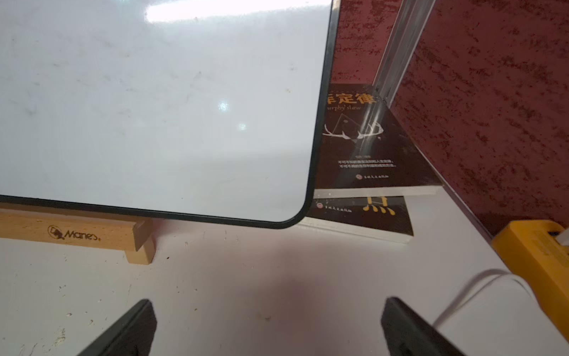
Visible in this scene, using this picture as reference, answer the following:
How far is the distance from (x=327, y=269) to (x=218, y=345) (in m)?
0.105

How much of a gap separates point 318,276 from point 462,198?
0.268m

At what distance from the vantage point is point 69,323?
168 millimetres

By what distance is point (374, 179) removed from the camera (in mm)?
260

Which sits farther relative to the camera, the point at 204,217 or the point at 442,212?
the point at 442,212

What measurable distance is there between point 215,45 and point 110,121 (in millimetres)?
85

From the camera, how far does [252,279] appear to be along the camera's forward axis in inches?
8.07

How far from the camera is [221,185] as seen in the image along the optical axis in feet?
0.550

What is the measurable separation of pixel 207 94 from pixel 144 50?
4.4 cm

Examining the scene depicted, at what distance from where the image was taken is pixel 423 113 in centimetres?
41.6

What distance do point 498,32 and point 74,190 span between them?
0.460 metres

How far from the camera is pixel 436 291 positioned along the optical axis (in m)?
0.216

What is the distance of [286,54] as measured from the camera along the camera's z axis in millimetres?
144

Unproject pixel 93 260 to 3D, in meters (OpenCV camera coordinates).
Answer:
(-0.170, 0.069, 0.199)

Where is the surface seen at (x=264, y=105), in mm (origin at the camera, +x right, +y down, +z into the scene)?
(-13, -43, 152)

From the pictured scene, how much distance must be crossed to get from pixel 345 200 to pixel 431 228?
0.092m

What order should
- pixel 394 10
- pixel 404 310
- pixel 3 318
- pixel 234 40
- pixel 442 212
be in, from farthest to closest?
pixel 394 10
pixel 442 212
pixel 3 318
pixel 234 40
pixel 404 310

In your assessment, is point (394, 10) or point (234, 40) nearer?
point (234, 40)

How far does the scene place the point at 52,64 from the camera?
0.455ft

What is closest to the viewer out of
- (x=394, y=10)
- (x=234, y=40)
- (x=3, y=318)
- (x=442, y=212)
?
(x=234, y=40)

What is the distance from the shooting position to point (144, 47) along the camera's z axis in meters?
0.139

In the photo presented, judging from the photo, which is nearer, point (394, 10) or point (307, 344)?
point (307, 344)

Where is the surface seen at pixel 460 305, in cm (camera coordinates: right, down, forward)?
(14.4, 9.7, 20.9)
